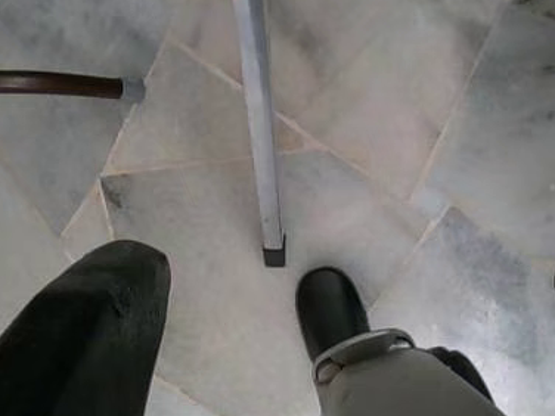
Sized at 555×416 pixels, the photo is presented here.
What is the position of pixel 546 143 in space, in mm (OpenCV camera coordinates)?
(282, -67, 600)

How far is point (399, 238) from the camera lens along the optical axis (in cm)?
60.8

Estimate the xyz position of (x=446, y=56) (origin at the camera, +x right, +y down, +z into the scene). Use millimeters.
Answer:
(176, -157, 608)

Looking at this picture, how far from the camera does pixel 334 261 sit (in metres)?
0.61

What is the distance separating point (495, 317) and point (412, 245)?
0.379 ft

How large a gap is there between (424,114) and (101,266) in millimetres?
561

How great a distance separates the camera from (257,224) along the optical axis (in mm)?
616

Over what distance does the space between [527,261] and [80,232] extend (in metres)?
0.47

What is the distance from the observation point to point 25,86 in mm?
544

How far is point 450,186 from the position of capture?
23.85 inches

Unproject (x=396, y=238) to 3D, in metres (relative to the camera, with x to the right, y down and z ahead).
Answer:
(0.124, 0.032, 0.609)

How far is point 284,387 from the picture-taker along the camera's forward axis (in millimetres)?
611

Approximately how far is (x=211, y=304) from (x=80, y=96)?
25.3 centimetres

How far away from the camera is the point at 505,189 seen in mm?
602

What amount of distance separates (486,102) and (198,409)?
43.7 centimetres

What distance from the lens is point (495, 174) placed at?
603mm

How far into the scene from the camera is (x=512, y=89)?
0.60m

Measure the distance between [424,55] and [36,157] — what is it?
0.41 metres
